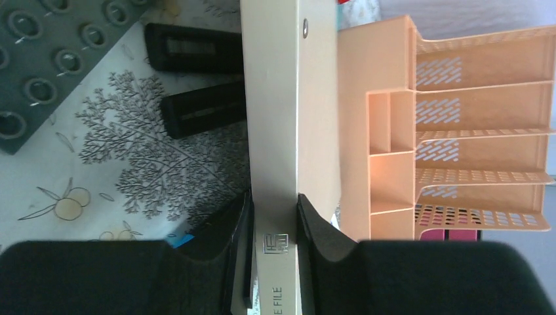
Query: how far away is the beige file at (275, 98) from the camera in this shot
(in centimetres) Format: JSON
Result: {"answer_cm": 11.3}
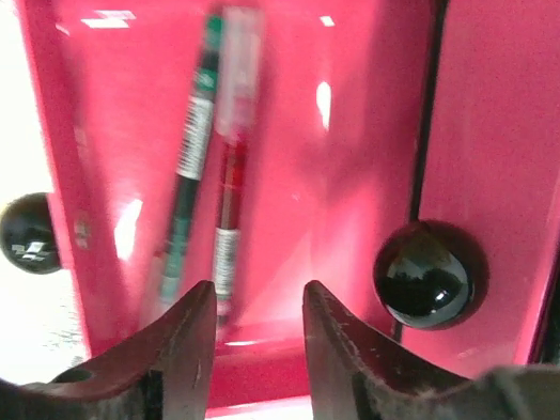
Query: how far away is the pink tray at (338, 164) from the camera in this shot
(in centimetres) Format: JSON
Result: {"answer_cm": 19.8}
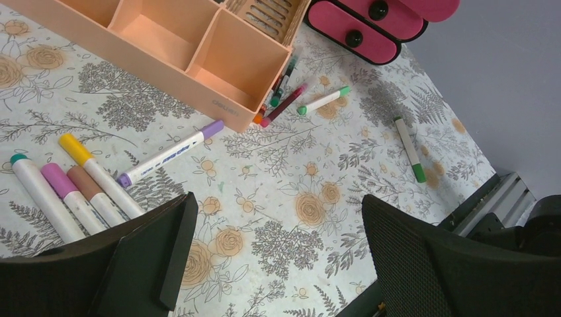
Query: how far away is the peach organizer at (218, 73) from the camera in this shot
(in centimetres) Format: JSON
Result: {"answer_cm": 35.2}
